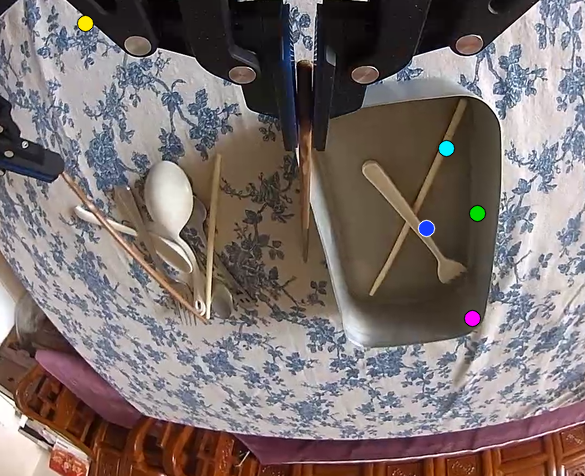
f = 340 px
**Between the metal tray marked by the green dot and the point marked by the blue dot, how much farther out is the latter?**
3.4 centimetres.

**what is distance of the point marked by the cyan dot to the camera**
It's about 21.6 centimetres away.

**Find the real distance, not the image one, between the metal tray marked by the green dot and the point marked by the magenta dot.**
The distance is about 9.5 centimetres.

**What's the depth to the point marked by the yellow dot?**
Close to 19.5 centimetres.

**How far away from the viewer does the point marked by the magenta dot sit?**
Maybe 25.4 centimetres.

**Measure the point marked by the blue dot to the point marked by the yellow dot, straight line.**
About 33.5 centimetres.

